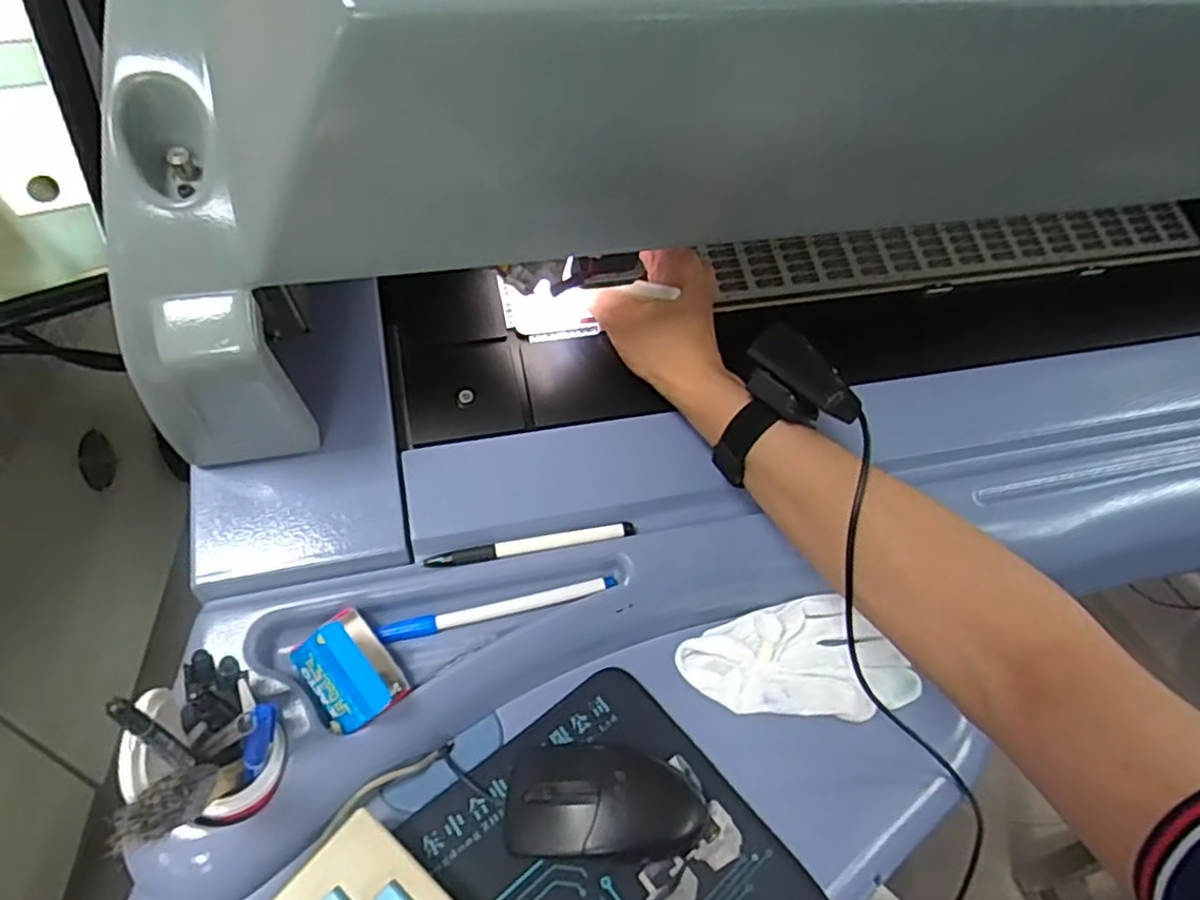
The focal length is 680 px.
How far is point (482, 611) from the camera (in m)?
0.42
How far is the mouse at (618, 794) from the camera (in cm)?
38.4
